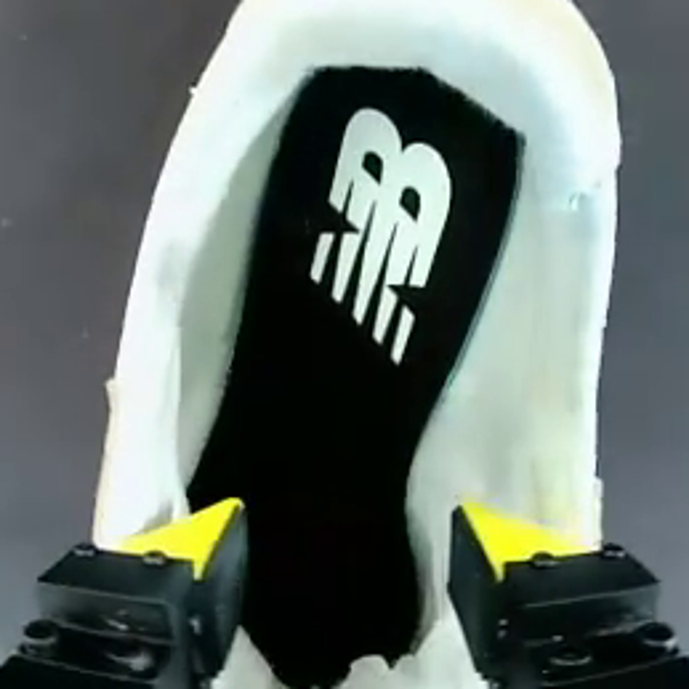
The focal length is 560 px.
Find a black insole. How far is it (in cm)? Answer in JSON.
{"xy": [387, 198], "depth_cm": 13.1}
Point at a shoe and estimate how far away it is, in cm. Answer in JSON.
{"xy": [363, 336], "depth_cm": 14.3}
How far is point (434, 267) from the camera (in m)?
0.13
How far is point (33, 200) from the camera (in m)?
0.19
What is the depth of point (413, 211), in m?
0.13
